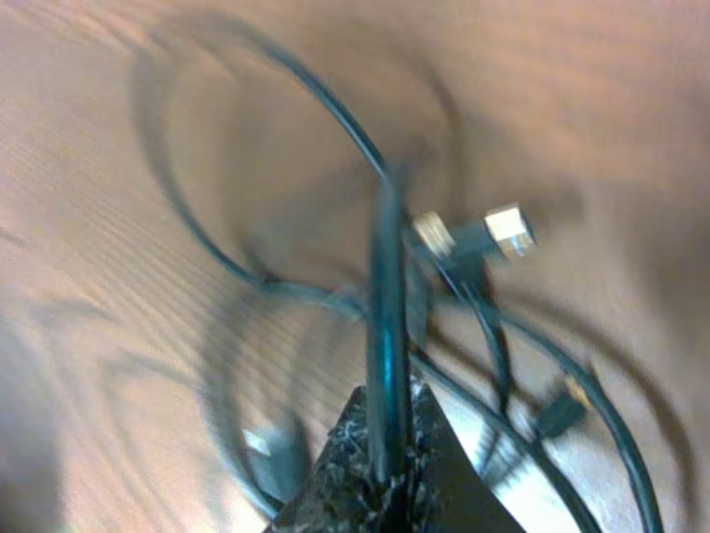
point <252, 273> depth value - 278 millimeters
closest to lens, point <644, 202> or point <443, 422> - Point <443, 422>
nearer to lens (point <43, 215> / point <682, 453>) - Point <682, 453>
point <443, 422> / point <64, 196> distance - 412 millimeters
